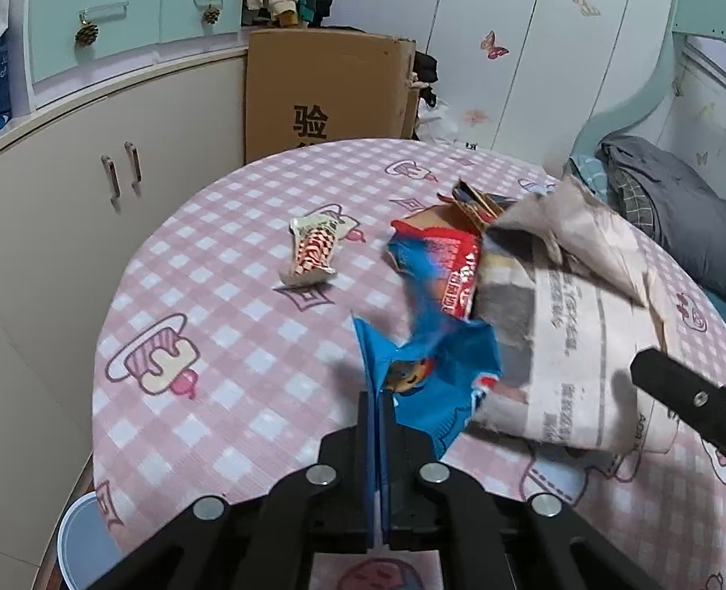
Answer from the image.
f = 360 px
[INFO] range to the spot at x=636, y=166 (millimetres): 1031
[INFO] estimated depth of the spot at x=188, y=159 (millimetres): 815
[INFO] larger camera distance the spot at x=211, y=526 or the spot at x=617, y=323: spot at x=617, y=323
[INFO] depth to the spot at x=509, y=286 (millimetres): 164
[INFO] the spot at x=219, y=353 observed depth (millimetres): 167
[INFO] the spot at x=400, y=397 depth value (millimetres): 128
